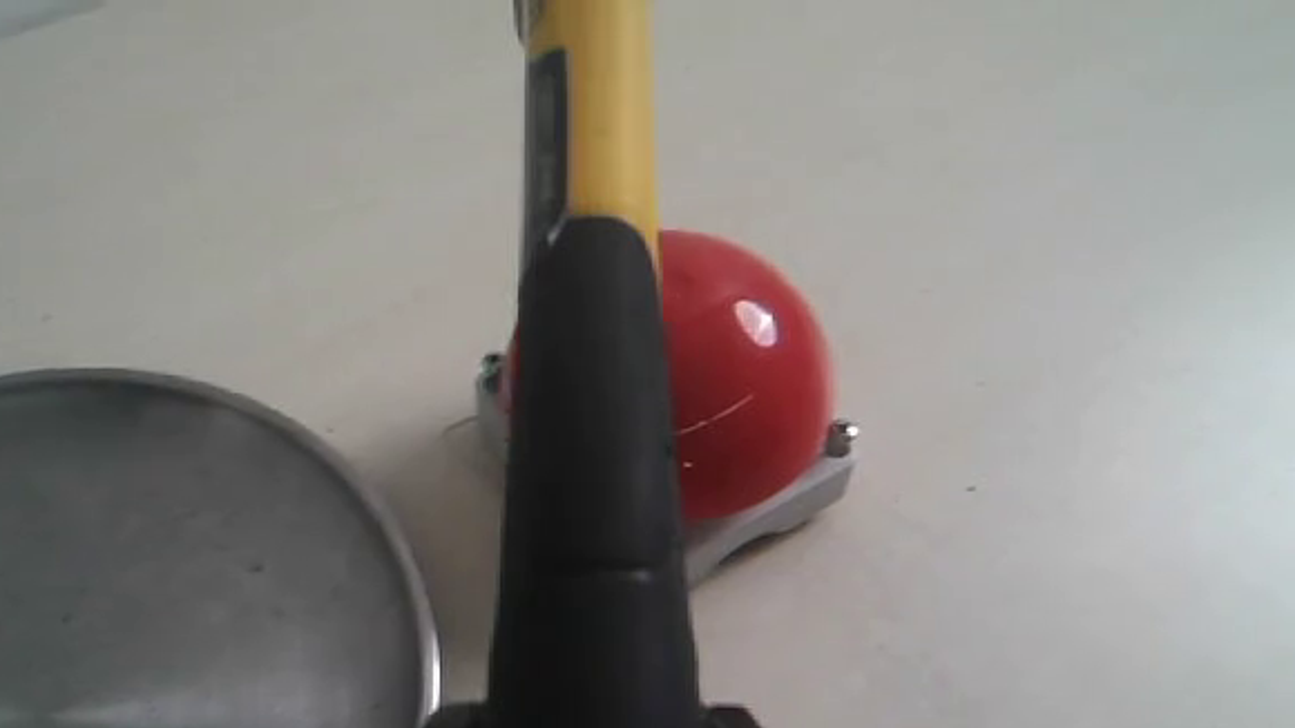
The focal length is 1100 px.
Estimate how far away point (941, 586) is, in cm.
31.8
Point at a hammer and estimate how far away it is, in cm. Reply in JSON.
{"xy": [592, 447], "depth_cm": 10.0}
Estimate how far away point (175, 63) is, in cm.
43.2
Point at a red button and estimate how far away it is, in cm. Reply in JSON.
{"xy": [749, 380], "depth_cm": 27.1}
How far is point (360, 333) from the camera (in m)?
0.361
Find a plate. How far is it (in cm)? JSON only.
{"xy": [148, 581], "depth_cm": 30.3}
